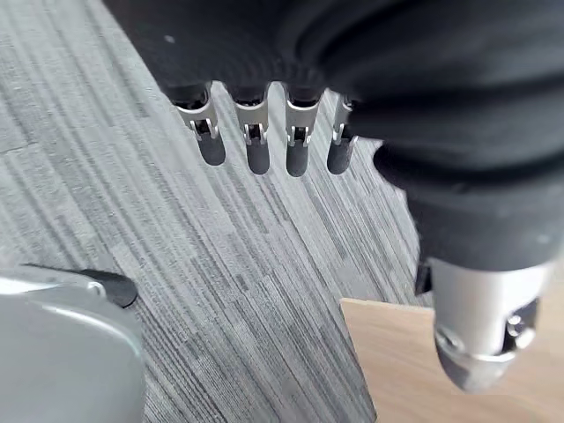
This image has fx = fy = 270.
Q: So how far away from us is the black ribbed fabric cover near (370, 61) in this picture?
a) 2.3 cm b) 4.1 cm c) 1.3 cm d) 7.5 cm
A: b
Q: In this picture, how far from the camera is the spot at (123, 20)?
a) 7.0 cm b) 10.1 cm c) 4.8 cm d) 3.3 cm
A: c
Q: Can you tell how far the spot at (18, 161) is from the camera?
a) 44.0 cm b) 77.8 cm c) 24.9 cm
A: a
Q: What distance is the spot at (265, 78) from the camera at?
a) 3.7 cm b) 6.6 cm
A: b
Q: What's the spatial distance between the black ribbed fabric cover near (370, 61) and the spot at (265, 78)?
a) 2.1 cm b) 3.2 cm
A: b
